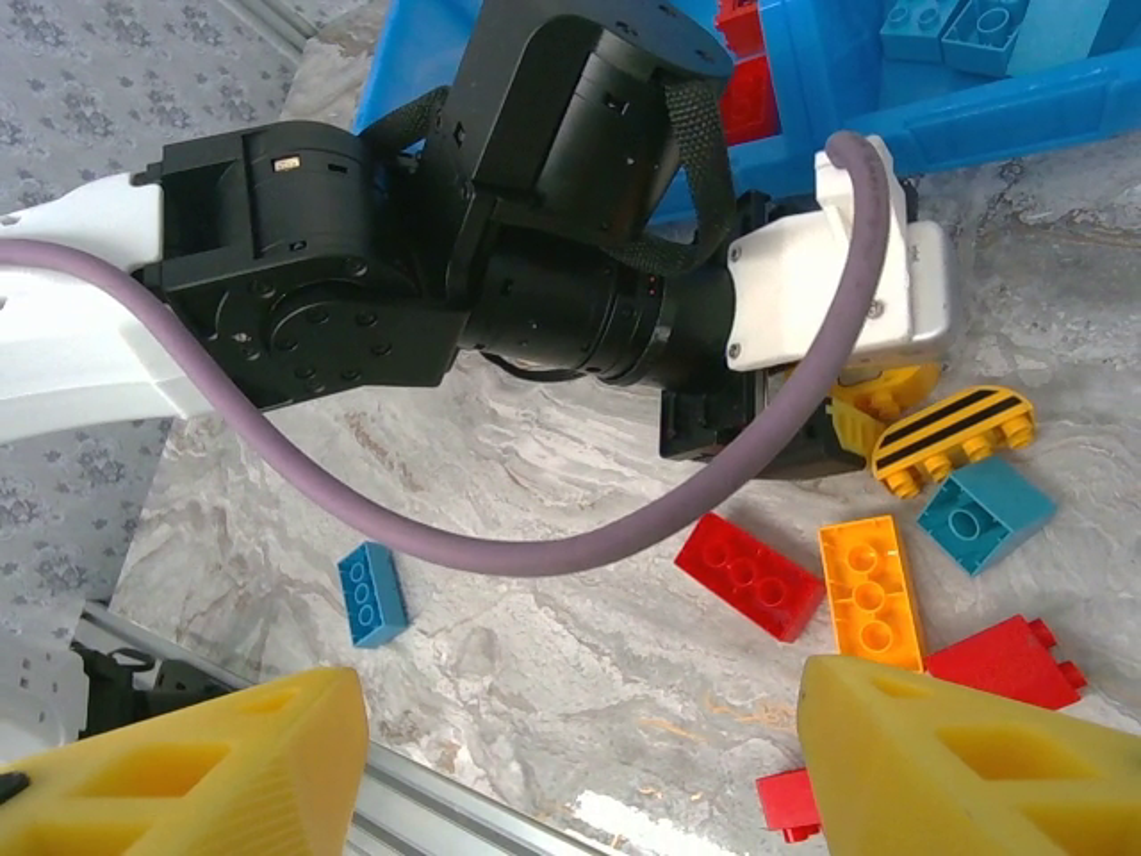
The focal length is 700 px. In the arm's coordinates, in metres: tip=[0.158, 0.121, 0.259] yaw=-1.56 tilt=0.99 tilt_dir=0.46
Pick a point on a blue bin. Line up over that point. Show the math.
Blue bin: at (940, 116)
Where the gripper would land: (924, 710)
Error right in the image ≈ 0.066 m
Error up in the image ≈ 0.233 m
Image right, in the arm's axes = (cos(yaw), sin(yaw)) = (cos(-1.56), sin(-1.56)) = (0.011, -1.000)
Image up, in the arm's axes = (-sin(yaw), cos(yaw)) = (1.000, 0.011)
Move = error right × image right + error up × image up = 0.066 × (0.011, -1.000) + 0.233 × (1.000, 0.011) = (0.234, -0.063) m
Target = tip + move = (0.158, 0.121) + (0.234, -0.063) = (0.392, 0.058) m
Length of the move = √(0.234² + (-0.063)²) = 0.242 m
Lined up to begin with (within 0.02 m)? 0.242 ≥ 0.02, so no
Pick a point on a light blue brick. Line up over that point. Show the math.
Light blue brick: at (913, 31)
Where the gripper would land: (924, 710)
Error right in the image ≈ 0.067 m
Error up in the image ≈ 0.321 m
Image right, in the arm's axes = (cos(yaw), sin(yaw)) = (cos(-1.56), sin(-1.56)) = (0.011, -1.000)
Image up, in the arm's axes = (-sin(yaw), cos(yaw)) = (1.000, 0.011)
Move = error right × image right + error up × image up = 0.067 × (0.011, -1.000) + 0.321 × (1.000, 0.011) = (0.322, -0.063) m
Target = tip + move = (0.158, 0.121) + (0.322, -0.063) = (0.480, 0.058) m
Length of the move = √(0.322² + (-0.063)²) = 0.328 m
Lined up to begin with (within 0.02 m)? 0.328 ≥ 0.02, so no
